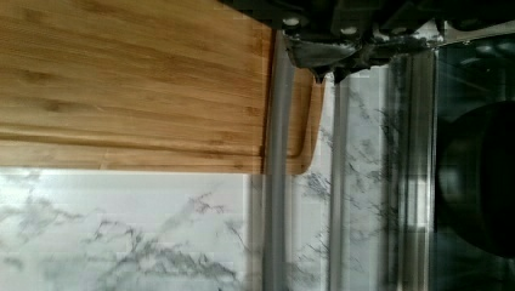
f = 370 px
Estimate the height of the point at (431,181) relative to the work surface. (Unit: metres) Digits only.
0.05
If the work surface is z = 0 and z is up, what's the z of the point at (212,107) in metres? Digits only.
0.02
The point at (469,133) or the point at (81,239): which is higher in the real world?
point at (469,133)
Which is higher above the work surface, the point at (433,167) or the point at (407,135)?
point at (433,167)
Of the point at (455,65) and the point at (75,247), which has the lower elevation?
point at (75,247)
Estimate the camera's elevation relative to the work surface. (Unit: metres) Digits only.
0.27
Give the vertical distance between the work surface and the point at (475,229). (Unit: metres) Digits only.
0.09
